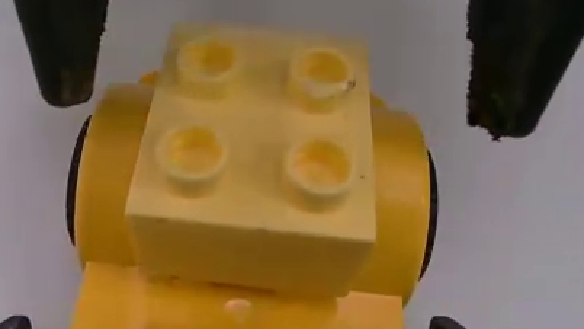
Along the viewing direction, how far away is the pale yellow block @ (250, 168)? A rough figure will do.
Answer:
~3 in
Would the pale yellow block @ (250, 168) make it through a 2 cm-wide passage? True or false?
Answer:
False
